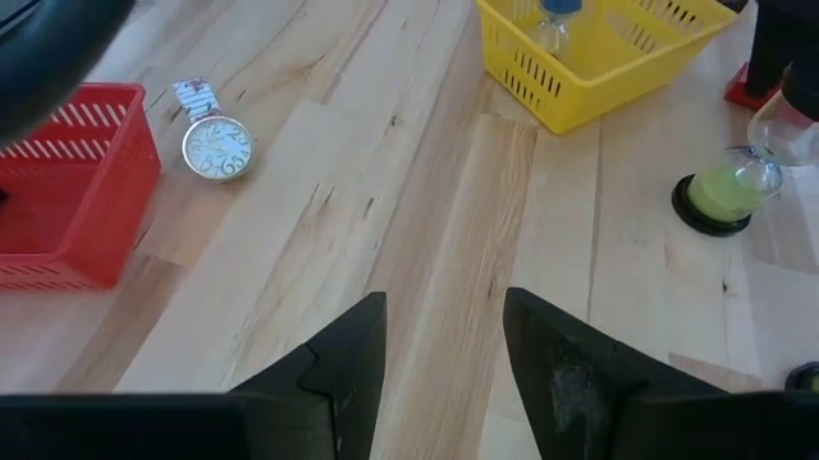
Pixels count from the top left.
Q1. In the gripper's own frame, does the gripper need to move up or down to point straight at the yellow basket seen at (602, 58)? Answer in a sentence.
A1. In gripper coordinates, the vertical direction toward the yellow basket seen at (602, 58) is up.

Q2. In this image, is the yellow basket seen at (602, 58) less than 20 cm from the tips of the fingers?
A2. No

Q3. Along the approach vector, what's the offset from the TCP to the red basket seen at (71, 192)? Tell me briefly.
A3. 15.2 cm or so.

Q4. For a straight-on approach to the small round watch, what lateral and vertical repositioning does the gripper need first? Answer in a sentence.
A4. Translate 13.2 cm to the left and 2.0 cm up.

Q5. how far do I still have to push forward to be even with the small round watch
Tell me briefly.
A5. 16.0 cm along the approach axis.

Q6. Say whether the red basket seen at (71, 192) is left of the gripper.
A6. Yes

